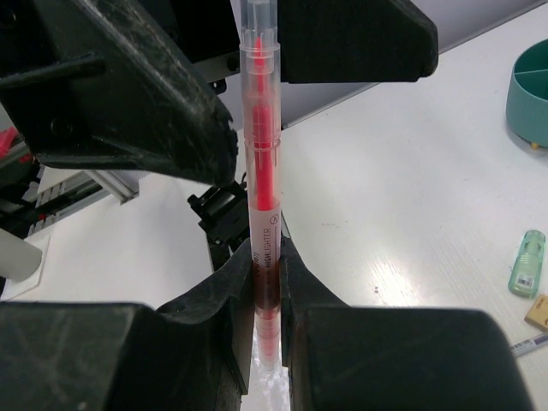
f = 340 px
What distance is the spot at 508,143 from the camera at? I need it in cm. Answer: 49.9 cm
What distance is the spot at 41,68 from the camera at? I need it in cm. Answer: 8.8 cm
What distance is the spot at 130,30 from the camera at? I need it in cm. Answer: 6.1 cm
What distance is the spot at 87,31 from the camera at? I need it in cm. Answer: 7.0 cm
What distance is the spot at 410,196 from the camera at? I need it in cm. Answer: 50.5 cm
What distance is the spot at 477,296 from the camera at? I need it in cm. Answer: 39.5 cm
